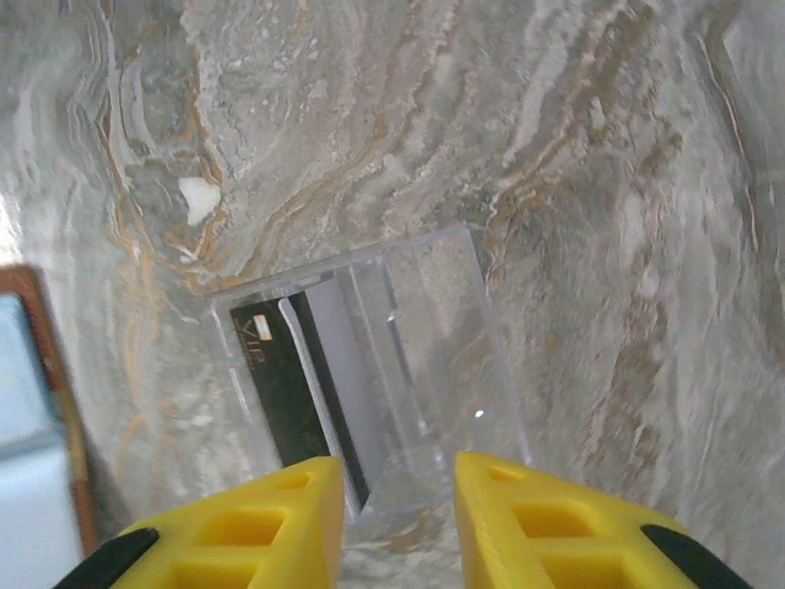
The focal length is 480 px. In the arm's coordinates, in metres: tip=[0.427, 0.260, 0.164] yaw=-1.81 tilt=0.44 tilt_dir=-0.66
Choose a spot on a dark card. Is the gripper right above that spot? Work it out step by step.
Dark card: pixel (285, 393)
Spot straight below the gripper: (346, 365)
Gap right in the image ≈ -0.026 m
Gap up in the image ≈ -0.008 m
Image right, in the arm's axes = (cos(yaw), sin(yaw)) = (cos(-1.81), sin(-1.81)) = (-0.237, -0.972)
Image up, in the arm's axes = (-sin(yaw), cos(yaw)) = (0.972, -0.237)
Move = gap right × image right + gap up × image up = -0.026 × (-0.237, -0.972) + (-0.008) × (0.972, -0.237) = (-0.002, 0.027) m
New position = tip + move = (0.427, 0.260) + (-0.002, 0.027) = (0.425, 0.287) m
Length of the move = √((-0.002)² + 0.027²) = 0.027 m
Lined up (within 0.02 m)? 0.027 ≥ 0.02, so no
